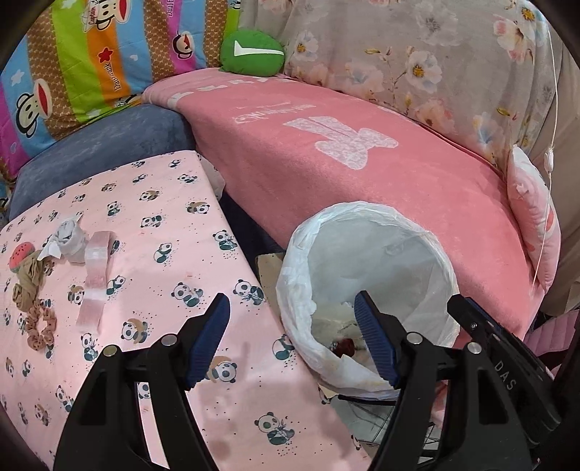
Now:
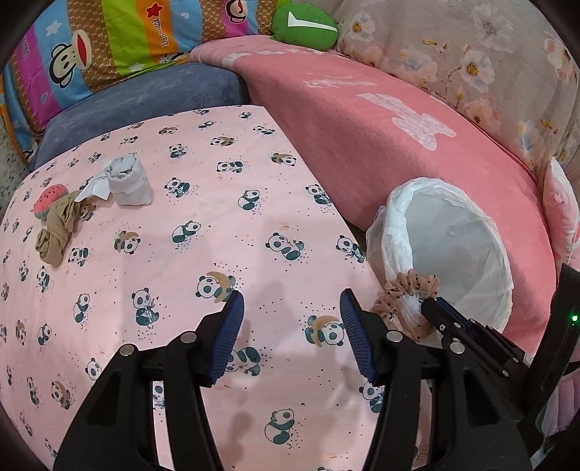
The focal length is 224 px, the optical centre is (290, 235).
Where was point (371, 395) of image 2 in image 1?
[268, 428]
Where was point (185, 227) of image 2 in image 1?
[114, 281]
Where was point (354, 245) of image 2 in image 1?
[253, 288]
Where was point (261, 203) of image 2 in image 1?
[172, 255]
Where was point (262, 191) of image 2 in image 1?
[174, 243]
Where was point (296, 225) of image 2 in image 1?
[198, 274]
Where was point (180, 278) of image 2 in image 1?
[110, 323]
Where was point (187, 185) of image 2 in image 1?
[117, 242]
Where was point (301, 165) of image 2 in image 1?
[213, 211]
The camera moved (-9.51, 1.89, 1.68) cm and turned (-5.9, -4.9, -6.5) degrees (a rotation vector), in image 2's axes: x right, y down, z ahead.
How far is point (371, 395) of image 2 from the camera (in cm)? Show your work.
Same point in image 1: (268, 428)
Lens distortion: too large to triangulate
Estimated depth ≈ 14.6 cm
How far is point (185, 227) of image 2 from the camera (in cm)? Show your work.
Same point in image 1: (114, 281)
Lens distortion: too large to triangulate
Estimated depth ≈ 21.6 cm
